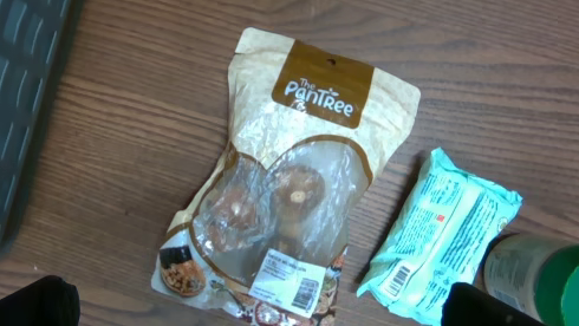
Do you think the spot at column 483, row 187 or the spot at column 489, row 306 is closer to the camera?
the spot at column 489, row 306
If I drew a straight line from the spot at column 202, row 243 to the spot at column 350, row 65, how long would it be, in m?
around 0.182 meters
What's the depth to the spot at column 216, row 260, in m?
around 0.281 meters
